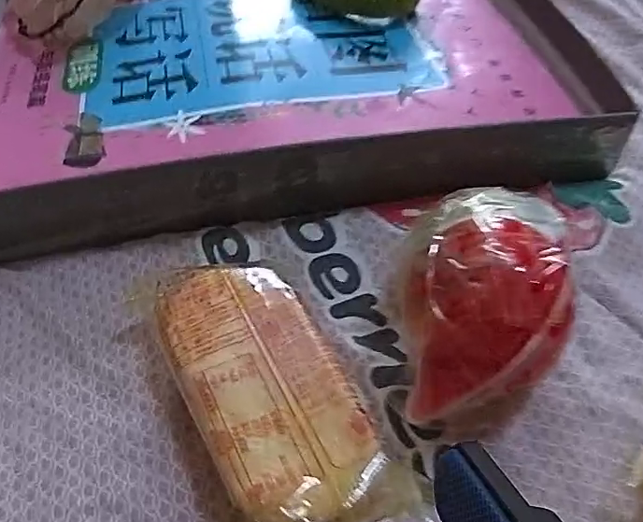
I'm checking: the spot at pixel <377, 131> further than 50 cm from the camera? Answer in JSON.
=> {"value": false}
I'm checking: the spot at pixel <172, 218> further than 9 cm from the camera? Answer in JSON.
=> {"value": true}
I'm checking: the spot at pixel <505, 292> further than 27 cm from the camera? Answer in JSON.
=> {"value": false}
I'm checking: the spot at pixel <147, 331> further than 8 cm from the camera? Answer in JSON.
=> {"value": true}
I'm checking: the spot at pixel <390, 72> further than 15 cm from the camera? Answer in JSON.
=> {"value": true}
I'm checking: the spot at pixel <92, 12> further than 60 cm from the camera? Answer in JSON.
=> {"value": false}
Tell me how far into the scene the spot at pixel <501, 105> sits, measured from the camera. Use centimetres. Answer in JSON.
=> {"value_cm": 24.7}
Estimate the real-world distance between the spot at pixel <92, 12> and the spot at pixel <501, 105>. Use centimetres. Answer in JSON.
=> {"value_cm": 20.4}
